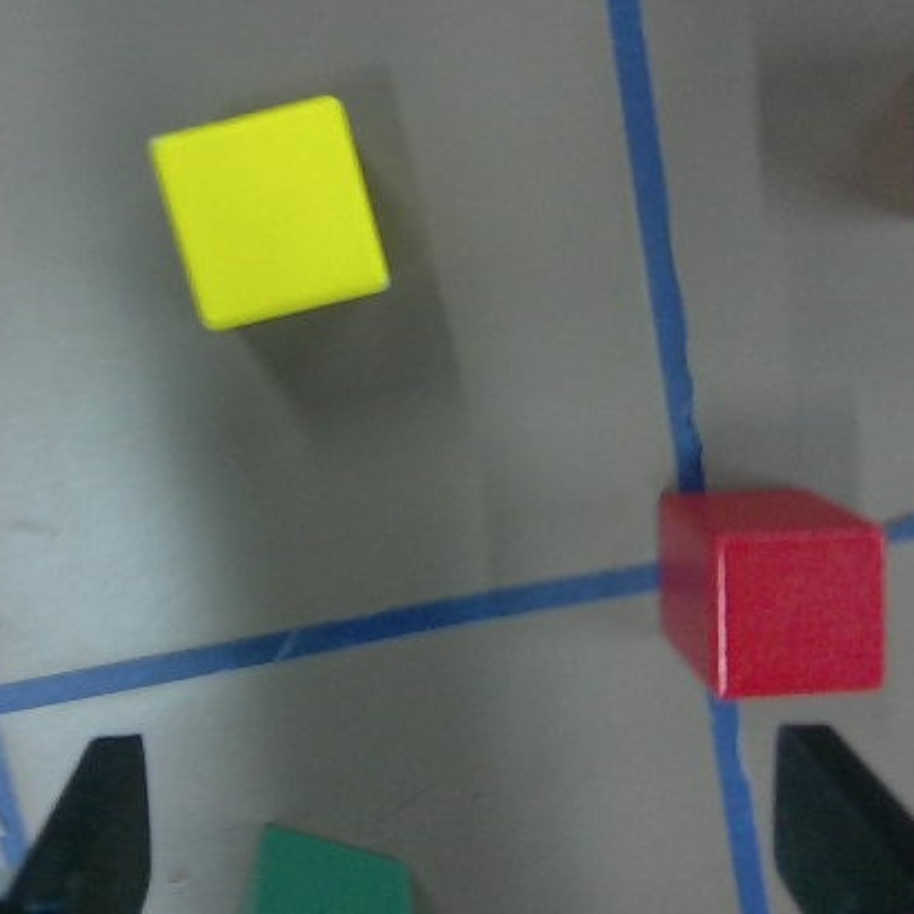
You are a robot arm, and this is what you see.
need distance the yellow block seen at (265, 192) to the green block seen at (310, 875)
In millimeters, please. About 211 mm.
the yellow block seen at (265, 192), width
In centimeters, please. Something like 4.9 cm.
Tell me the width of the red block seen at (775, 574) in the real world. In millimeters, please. 64 mm
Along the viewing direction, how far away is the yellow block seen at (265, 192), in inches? Close to 10.3 in.
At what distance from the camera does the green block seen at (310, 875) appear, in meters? 0.322 m from the camera.
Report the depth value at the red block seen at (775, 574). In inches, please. Its depth is about 11.1 in.
